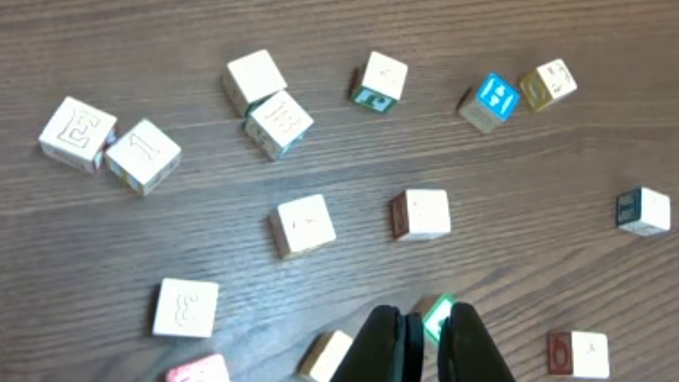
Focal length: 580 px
[request] narrower than 0.07 m, the block at (77, 132)?
Options: Yes | No
[reply] Yes
[request] How wide is the white cube at (184, 307), for grasping purposes?
Options: 0.030 m | 0.046 m
[reply] 0.030 m
